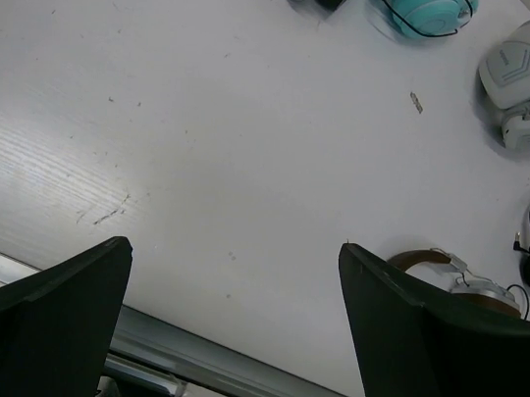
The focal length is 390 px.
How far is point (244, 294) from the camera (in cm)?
39.5
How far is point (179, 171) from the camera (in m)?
0.377
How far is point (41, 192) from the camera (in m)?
0.326
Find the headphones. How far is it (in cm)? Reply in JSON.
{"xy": [521, 70], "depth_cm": 51.0}
